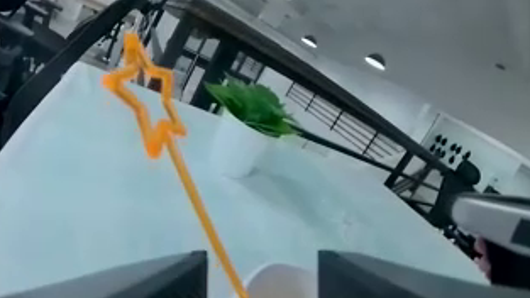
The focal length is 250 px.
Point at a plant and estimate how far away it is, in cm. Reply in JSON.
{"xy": [256, 105], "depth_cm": 39.0}
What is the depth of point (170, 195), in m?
0.300
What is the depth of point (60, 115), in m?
0.298
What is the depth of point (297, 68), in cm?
85.9
